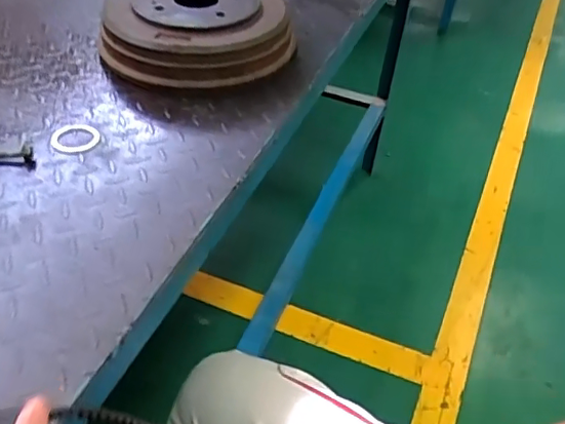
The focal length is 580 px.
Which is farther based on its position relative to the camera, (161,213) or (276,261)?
(276,261)

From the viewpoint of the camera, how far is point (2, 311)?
483 mm

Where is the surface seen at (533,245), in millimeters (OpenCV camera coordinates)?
(779, 105, 1787)

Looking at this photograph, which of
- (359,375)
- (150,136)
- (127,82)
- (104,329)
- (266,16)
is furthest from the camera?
(359,375)

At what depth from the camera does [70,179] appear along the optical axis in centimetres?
62.4

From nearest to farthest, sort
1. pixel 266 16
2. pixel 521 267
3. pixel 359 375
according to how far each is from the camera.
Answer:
pixel 266 16, pixel 359 375, pixel 521 267

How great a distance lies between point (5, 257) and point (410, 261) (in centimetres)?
168.3

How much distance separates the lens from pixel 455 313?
1417mm

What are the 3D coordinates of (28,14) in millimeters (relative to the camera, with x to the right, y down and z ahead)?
(-389, -301, 913)

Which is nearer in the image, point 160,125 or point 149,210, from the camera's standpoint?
point 149,210

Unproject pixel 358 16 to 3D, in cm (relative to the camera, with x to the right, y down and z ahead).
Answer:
(12.8, -32.8, 98.6)

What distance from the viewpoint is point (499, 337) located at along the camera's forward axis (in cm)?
141.7

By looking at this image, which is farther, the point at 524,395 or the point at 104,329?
the point at 524,395

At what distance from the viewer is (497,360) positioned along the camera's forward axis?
4.462 feet

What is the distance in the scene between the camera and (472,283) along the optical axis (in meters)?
1.520

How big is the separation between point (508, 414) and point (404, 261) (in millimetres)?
818

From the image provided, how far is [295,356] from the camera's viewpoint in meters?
1.299

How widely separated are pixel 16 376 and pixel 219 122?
1.288 ft

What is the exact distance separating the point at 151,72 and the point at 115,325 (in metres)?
0.391

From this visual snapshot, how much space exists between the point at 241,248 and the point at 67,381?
60.41 inches

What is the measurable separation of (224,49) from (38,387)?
47.4cm

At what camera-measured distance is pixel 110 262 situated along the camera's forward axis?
53.2 cm

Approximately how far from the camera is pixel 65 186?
0.616 metres
